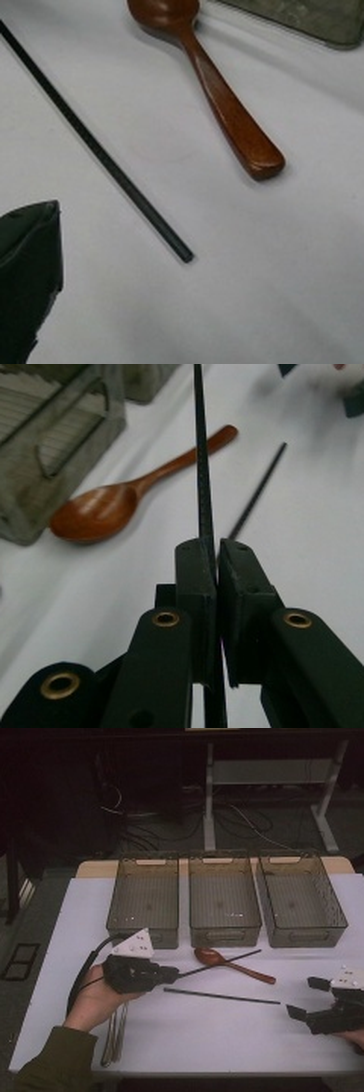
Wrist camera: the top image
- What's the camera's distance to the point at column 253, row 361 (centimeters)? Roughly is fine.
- 12 cm.
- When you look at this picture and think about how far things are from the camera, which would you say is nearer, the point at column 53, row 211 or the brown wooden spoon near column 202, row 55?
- The point at column 53, row 211.
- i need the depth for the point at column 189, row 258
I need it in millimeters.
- 144 mm.
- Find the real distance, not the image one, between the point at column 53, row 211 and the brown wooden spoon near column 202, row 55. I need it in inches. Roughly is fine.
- 6 in.
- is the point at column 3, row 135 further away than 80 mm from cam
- Yes.
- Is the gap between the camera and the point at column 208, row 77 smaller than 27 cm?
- Yes.
